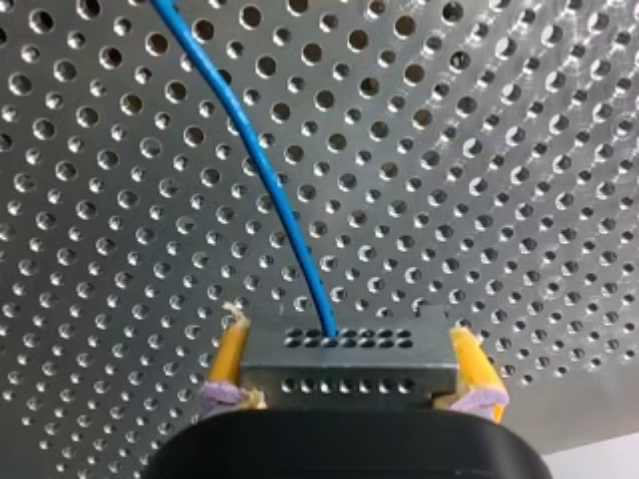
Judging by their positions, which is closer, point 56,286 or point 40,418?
point 56,286

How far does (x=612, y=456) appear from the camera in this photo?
383mm

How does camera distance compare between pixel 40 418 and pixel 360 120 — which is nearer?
pixel 360 120

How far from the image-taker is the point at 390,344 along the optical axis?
0.118m

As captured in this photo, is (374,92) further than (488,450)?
Yes

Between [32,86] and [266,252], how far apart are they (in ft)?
0.405

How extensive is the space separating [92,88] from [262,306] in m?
0.131

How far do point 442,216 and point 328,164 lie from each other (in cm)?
6.2

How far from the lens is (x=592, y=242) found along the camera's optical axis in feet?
1.002

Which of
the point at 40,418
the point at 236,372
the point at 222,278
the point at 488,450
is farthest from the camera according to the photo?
the point at 40,418

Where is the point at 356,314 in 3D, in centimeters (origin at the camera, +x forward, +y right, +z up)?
(32.0, 2.0, -4.0)

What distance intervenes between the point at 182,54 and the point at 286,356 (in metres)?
0.180

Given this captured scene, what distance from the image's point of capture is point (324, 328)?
118 millimetres

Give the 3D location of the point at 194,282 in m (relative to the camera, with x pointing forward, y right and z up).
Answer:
(0.309, -0.064, -0.022)

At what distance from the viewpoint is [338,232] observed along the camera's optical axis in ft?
0.973

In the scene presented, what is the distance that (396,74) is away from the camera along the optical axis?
0.261 metres

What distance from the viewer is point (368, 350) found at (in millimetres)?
114

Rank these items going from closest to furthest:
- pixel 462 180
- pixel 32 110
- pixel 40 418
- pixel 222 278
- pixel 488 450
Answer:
pixel 488 450
pixel 32 110
pixel 462 180
pixel 222 278
pixel 40 418

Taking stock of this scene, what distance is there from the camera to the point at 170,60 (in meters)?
0.256

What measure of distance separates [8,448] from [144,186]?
7.55 inches

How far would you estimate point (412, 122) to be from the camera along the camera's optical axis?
271 mm

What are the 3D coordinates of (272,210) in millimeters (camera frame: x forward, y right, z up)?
(290, -23, 14)

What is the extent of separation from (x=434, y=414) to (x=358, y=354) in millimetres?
35
